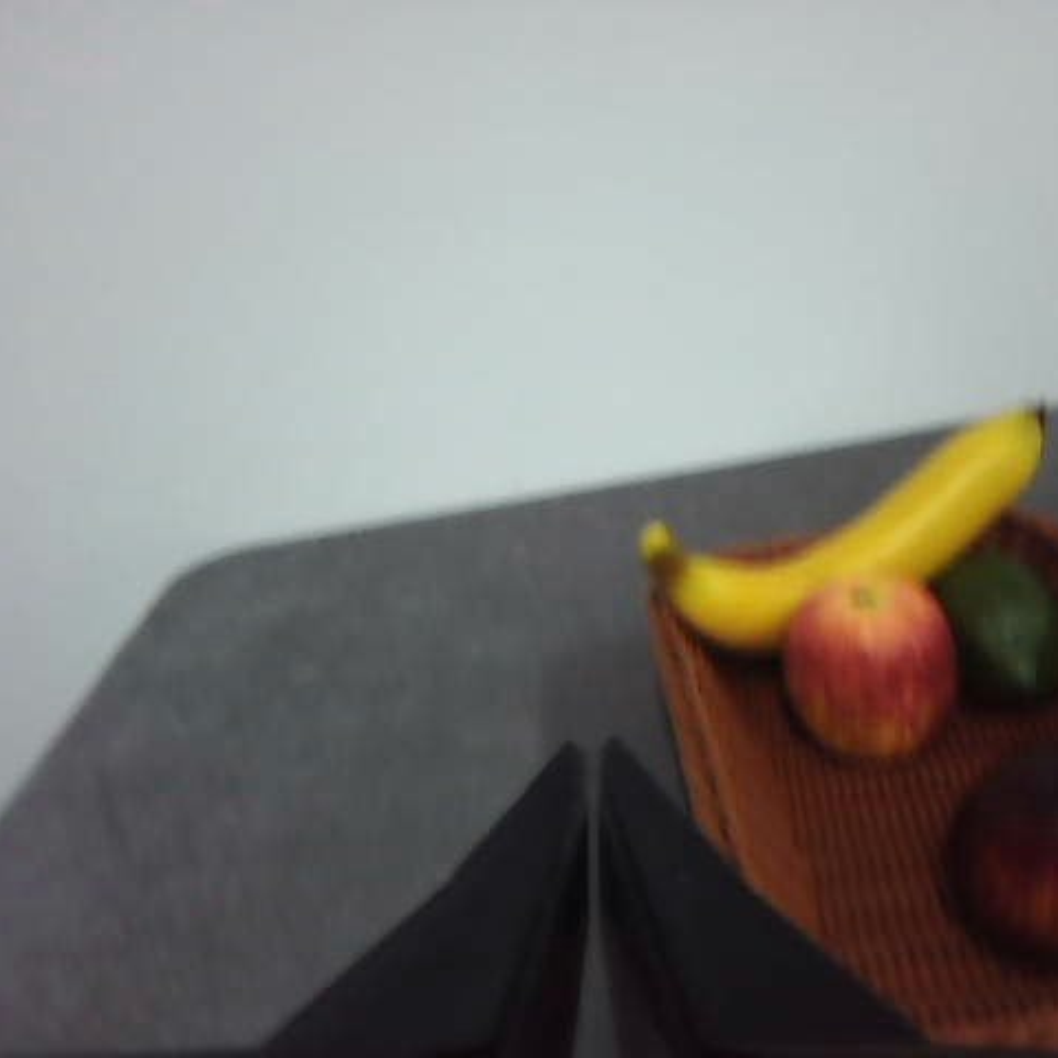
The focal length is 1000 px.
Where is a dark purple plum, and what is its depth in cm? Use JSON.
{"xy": [1056, 854], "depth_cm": 29.0}
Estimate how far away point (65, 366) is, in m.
0.689
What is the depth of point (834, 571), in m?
0.449
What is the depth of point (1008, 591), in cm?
41.8
